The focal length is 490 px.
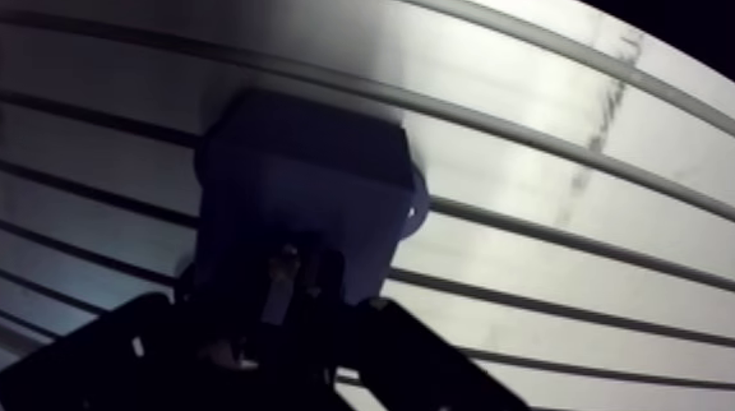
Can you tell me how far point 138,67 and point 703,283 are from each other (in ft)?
1.24

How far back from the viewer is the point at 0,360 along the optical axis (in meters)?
0.34

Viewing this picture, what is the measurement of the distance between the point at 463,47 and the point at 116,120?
0.19 meters

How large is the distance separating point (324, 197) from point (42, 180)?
21.3cm

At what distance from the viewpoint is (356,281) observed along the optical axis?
18.5 cm

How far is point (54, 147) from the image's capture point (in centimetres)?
24.8

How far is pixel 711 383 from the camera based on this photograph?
1.103ft

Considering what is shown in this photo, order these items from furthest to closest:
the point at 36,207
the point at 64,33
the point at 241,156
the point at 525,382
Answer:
the point at 525,382, the point at 36,207, the point at 64,33, the point at 241,156

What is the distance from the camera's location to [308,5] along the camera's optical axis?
21.0 cm

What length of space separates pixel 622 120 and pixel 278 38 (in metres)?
0.18

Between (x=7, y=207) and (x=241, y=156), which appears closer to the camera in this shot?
(x=241, y=156)

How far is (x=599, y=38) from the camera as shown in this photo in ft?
0.69

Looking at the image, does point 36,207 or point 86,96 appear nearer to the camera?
point 86,96

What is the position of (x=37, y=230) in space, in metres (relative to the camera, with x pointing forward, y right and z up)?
(0.278, -0.225, -0.017)

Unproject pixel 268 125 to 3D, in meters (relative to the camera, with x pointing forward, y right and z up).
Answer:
(0.185, -0.038, 0.031)

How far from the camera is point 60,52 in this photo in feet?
0.72

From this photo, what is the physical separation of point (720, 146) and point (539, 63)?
129 mm

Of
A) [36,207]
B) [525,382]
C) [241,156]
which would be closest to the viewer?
[241,156]

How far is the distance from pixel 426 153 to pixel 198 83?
120 mm

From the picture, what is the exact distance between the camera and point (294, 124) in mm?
194

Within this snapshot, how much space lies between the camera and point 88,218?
0.891 feet

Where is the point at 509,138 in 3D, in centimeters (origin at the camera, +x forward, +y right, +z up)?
(24.0, 7.2, 3.4)

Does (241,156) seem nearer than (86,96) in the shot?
Yes
